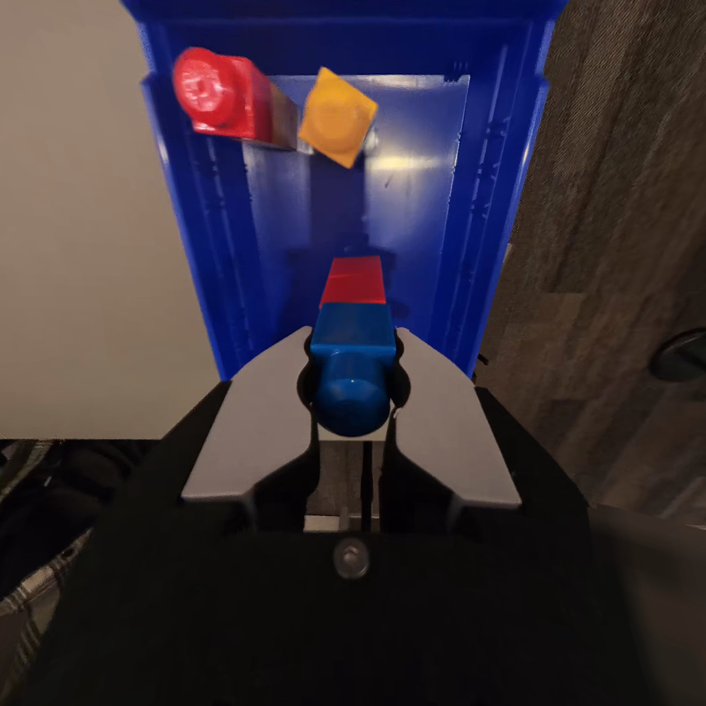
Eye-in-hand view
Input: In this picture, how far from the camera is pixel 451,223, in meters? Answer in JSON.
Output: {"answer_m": 0.266}
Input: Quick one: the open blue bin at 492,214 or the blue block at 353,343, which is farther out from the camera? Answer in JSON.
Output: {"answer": "open blue bin"}
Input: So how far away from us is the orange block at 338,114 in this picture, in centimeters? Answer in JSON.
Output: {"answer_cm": 13.4}
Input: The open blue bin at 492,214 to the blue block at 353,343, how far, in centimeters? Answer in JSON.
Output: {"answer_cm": 16.1}
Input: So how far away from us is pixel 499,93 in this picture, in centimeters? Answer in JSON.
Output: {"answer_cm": 18.7}
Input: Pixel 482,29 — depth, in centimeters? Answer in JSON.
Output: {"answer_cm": 16.6}
